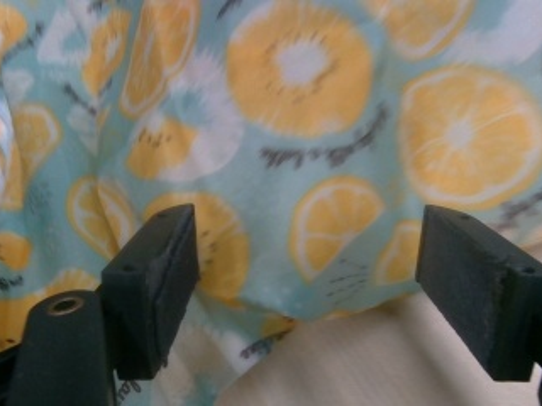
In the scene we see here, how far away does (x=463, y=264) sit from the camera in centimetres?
7.9

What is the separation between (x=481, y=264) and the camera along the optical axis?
7.4 centimetres

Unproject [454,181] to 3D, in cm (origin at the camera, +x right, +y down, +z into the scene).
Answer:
(5.7, -0.7, 11.3)

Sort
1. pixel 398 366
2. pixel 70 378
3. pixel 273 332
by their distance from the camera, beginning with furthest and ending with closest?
1. pixel 398 366
2. pixel 273 332
3. pixel 70 378

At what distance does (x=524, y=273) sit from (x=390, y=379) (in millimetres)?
72

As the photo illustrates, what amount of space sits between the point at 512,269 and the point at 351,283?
66 millimetres

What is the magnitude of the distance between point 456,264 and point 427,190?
3.9 cm

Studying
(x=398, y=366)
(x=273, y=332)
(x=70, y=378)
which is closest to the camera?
(x=70, y=378)

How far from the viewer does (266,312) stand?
96mm

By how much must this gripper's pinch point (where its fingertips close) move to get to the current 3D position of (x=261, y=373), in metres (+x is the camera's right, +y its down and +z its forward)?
(-0.013, 0.055, 0.020)

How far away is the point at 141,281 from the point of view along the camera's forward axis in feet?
0.207

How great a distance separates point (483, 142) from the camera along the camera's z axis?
11.3cm

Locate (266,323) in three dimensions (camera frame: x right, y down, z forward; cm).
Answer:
(-0.1, 3.2, 9.6)

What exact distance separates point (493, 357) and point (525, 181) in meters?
0.072

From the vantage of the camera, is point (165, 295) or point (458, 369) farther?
point (458, 369)

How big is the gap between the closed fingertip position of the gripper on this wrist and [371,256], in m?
0.027

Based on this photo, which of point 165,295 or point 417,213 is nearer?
point 165,295

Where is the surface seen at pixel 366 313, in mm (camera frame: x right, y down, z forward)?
(34, 39, 130)

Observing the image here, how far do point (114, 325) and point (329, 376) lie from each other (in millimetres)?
86

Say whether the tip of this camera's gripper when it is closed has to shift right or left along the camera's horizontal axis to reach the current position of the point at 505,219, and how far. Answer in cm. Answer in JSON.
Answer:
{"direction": "right", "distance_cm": 5.8}

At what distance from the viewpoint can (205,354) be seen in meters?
0.099

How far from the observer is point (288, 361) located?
0.131 metres

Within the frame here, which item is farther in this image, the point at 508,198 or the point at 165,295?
the point at 508,198

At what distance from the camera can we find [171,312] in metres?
0.074

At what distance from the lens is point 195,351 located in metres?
0.102

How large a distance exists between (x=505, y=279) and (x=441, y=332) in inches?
2.47
